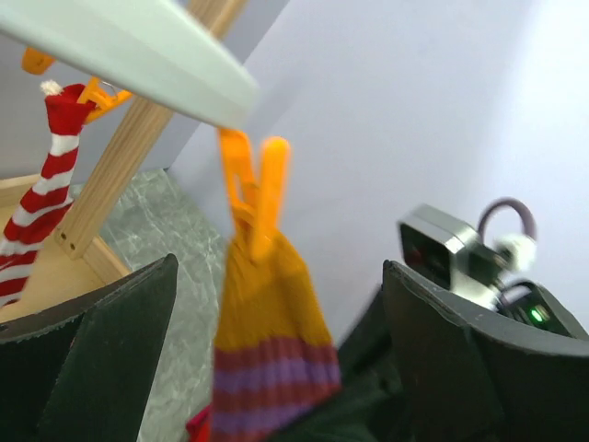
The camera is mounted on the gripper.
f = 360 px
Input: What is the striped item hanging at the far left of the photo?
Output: It is a striped sock.
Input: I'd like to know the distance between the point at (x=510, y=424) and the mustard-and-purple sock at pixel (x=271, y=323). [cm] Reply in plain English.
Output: The distance of the point at (x=510, y=424) from the mustard-and-purple sock at pixel (x=271, y=323) is about 12.4 cm.
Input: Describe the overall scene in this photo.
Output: Striped knitted items hang from orange clips attached to a pale rack, with a wooden frame behind. Dark gripper fingers reach in from the lower edges, and part of a robot arm with cables shows on the right. The background is a plain grey wall and a mottled grey surface.
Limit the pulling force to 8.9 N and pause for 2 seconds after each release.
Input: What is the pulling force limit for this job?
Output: The pulling force limit is 8.9 N.
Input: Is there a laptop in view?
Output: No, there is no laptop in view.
